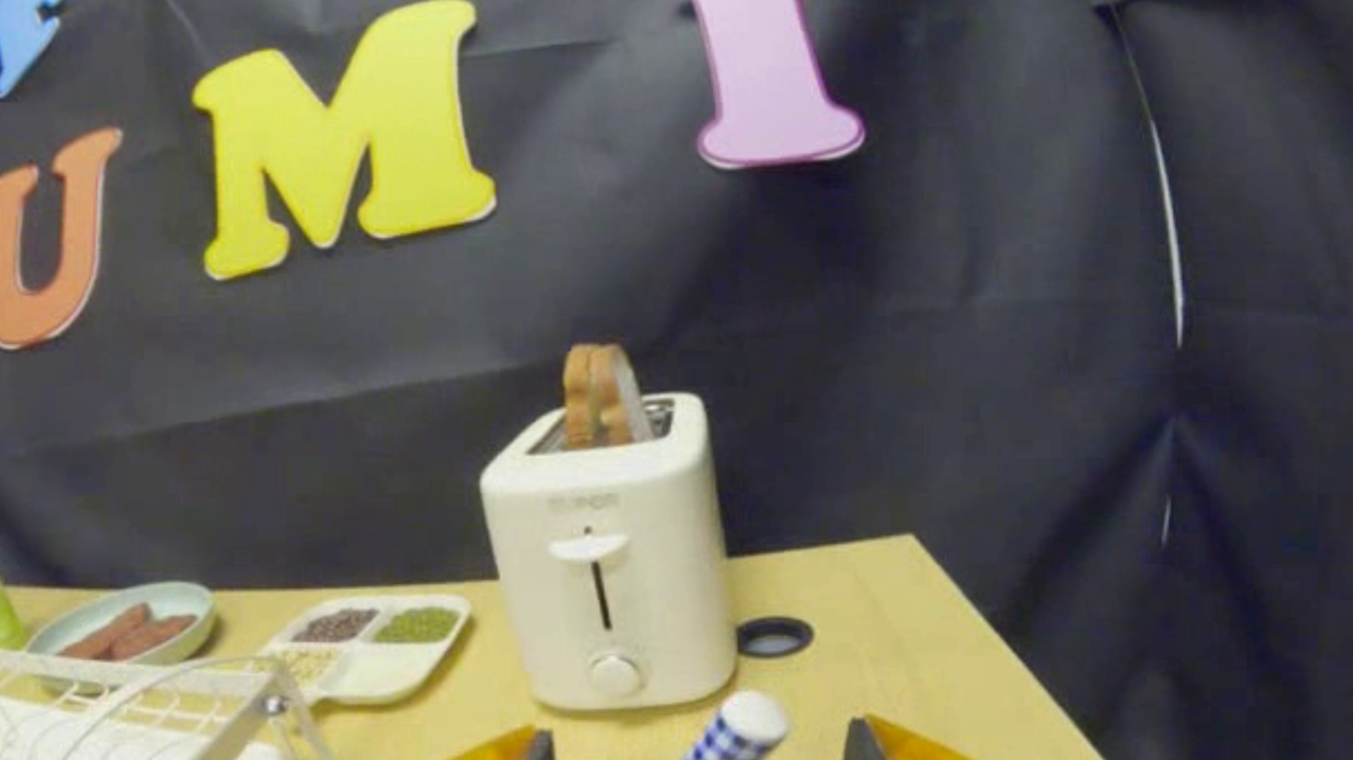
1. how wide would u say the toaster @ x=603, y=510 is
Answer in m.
0.12 meters
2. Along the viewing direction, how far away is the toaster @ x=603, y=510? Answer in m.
0.35 meters
